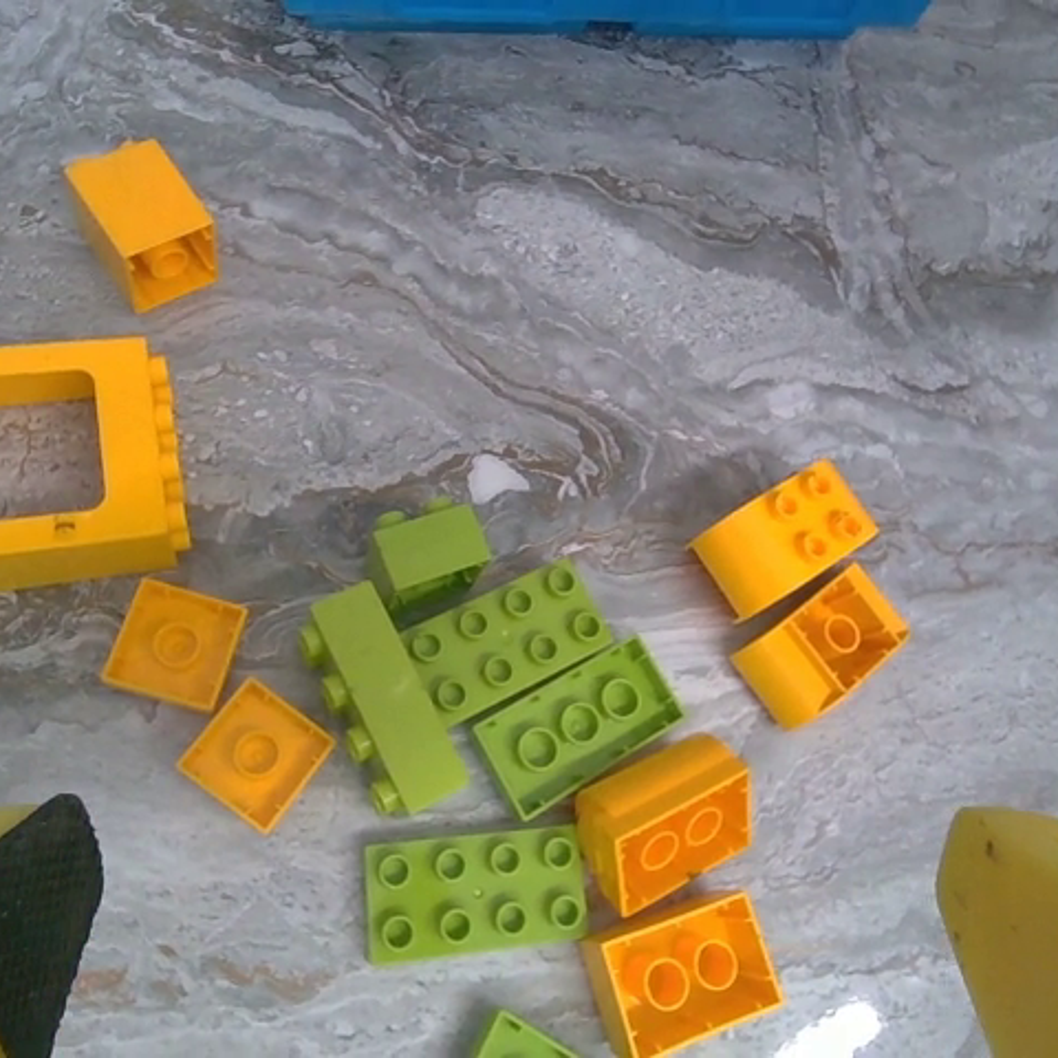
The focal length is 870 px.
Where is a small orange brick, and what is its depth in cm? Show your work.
Position in the image: (258, 750)
Edges: (222, 800), (290, 708)
Apparent span = sqrt((290 - 222)^2 + (800 - 708)^2) = 114 px
Actual span ≈ 3.1 cm
Distance from the camera = focal length * actual span / apparent span = 870 * 3.1 / 114 = 23.7 cm
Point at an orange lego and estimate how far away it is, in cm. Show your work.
Position in the image: (666, 816)
Edges: (587, 861), (747, 781)
Apparent span = sqrt((747 - 587)^2 + (861 - 781)^2) = 179 px
Actual span ≈ 5.3 cm
Distance from the camera = focal length * actual span / apparent span = 870 * 5.3 / 179 = 25.8 cm
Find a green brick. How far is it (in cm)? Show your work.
Position in the image: (567, 732)
Edges: (496, 776), (660, 677)
Apparent span = sqrt((660 - 496)^2 + (776 - 677)^2) = 192 px
Actual span ≈ 6.3 cm
Distance from the camera = focal length * actual span / apparent span = 870 * 6.3 / 192 = 28.5 cm
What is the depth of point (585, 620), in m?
0.272
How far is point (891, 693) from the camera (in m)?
0.313
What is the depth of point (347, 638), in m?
0.241
